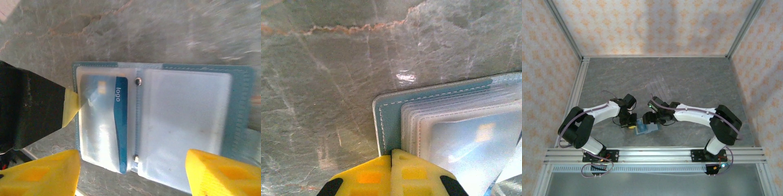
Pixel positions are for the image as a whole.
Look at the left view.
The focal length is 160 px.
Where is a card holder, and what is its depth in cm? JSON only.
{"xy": [238, 102], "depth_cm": 10.7}
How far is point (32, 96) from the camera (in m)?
0.110
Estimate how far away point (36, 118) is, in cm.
11.5
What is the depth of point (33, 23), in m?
0.188
